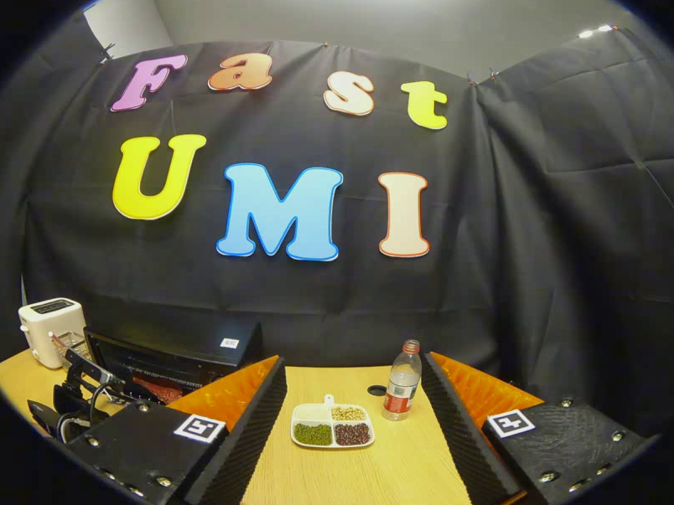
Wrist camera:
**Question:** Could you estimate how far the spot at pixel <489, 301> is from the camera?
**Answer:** 878 millimetres

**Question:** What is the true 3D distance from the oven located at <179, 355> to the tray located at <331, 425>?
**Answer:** 304 millimetres

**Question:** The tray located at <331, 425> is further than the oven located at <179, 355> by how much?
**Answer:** 67 millimetres

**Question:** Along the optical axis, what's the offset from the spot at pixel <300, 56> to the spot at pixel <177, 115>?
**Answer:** -136 millimetres

